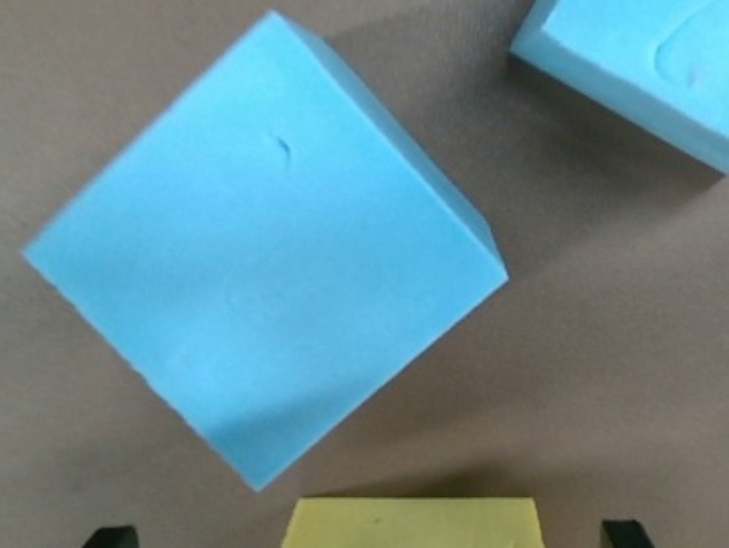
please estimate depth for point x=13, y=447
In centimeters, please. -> Its depth is about 21.3 centimeters.
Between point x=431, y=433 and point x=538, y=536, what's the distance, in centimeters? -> Best guess: 3.6 centimeters.
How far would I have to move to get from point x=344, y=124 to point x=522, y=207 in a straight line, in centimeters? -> Straight line: 6.9 centimeters.
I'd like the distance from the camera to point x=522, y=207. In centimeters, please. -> Approximately 18.5 centimeters.
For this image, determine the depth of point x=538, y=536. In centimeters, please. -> Estimated at 18.8 centimeters.
